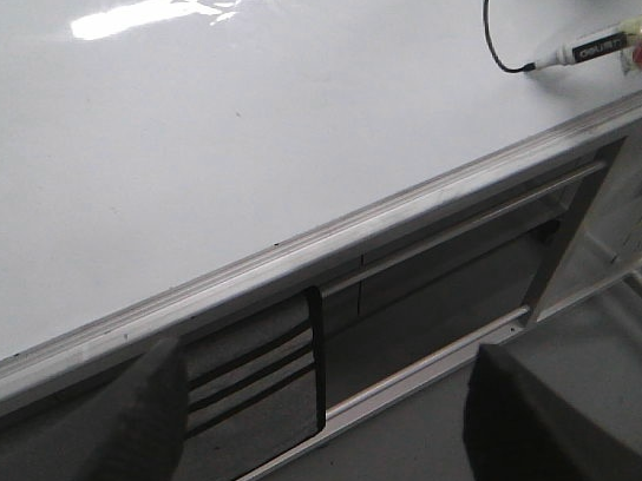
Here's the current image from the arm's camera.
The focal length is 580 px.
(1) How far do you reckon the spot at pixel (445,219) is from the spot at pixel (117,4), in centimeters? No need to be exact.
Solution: Close to 30 centimeters.
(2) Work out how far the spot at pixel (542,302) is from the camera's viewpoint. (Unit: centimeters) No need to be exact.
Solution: I'd estimate 72 centimeters.
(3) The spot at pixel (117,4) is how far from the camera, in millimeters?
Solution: Close to 260 millimeters.
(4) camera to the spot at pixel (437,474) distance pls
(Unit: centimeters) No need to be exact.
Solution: The depth is 105 centimeters.
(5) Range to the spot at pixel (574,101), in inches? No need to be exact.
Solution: I'd say 15 inches.
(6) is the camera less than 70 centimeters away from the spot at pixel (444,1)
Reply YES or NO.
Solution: YES.
